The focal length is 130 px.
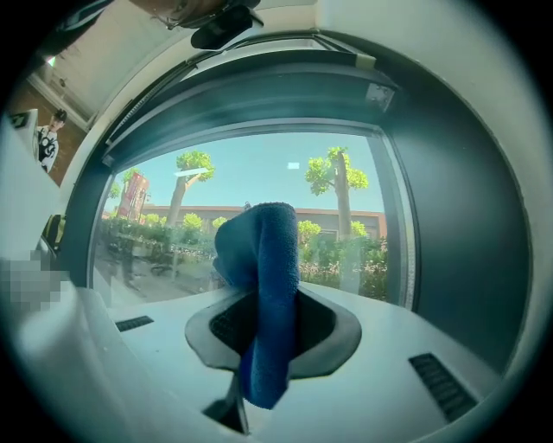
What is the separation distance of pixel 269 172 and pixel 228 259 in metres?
0.176

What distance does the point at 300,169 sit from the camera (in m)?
0.226

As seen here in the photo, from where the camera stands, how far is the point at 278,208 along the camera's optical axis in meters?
0.101

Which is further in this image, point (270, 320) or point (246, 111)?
point (246, 111)

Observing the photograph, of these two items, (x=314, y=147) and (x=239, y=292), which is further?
(x=314, y=147)

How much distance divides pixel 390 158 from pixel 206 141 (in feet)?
1.165

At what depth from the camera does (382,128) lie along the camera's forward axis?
0.540ft

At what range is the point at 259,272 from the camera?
3.46 inches

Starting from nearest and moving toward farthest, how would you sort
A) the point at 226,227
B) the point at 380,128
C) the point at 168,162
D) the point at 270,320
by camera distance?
the point at 270,320 → the point at 226,227 → the point at 380,128 → the point at 168,162

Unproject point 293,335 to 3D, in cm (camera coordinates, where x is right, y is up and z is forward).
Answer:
(1.2, -8.1, 7.3)

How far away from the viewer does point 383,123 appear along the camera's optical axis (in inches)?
6.25

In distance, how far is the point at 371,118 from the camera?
0.164m

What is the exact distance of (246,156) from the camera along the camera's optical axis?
0.238 metres

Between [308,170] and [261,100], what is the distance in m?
0.152

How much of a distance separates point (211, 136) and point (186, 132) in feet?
0.218

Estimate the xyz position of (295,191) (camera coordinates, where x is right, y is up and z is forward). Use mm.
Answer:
(34, 49, 227)

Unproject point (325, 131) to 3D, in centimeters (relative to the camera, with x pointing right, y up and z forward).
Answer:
(9.1, 16.3, 20.9)

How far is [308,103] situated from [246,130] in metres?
0.124

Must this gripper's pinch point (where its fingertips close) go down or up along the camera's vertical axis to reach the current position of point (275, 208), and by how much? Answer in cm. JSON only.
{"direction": "up", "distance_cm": 6.1}

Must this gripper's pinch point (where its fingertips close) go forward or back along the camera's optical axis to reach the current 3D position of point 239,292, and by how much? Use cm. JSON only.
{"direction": "back", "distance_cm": 2.6}

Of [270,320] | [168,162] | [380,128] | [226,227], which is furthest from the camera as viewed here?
[168,162]

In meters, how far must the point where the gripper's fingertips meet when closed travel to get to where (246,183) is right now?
0.182

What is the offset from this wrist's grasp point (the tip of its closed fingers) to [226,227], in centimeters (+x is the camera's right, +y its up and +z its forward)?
(-3.7, 4.5, 0.3)

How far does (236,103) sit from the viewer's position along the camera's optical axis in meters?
0.186

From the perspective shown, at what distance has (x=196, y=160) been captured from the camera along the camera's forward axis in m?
0.253

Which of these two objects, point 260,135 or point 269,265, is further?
point 260,135

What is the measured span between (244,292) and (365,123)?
297mm
